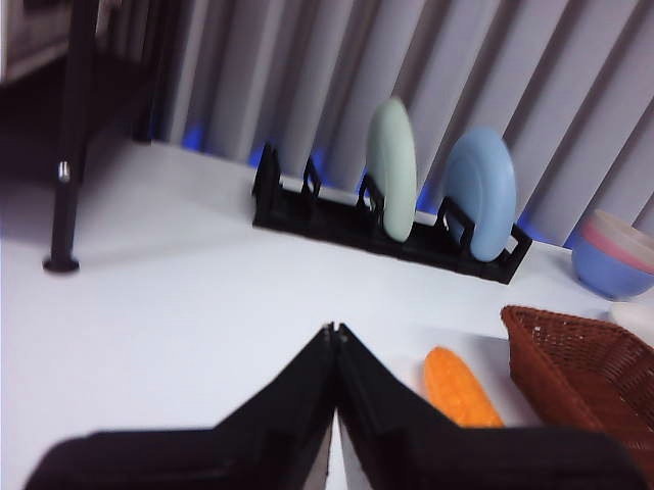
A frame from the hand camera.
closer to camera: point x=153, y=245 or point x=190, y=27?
point x=153, y=245
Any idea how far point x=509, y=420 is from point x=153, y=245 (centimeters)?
about 39.2 centimetres
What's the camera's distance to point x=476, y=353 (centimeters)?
about 51.5 centimetres
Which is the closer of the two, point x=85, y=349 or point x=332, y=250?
point x=85, y=349
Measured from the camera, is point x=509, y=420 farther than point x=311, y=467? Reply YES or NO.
YES
